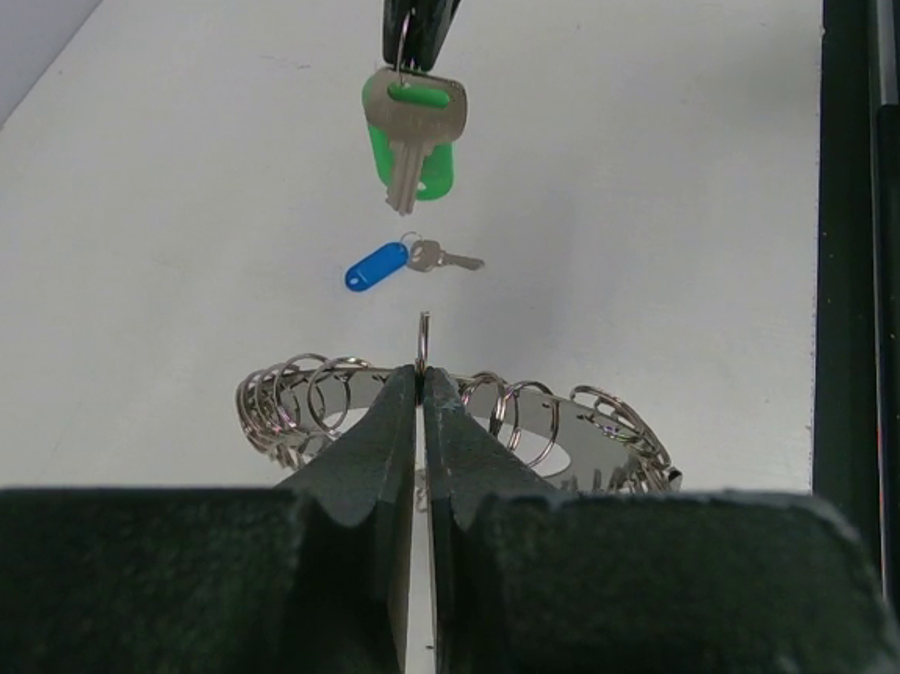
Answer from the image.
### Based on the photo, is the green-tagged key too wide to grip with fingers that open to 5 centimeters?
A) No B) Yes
A

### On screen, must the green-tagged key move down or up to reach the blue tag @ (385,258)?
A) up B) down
B

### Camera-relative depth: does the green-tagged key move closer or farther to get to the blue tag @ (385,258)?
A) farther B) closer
A

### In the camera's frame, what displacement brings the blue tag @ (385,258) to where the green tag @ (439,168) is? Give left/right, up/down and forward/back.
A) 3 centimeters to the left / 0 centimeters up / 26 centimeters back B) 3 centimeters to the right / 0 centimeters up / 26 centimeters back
B

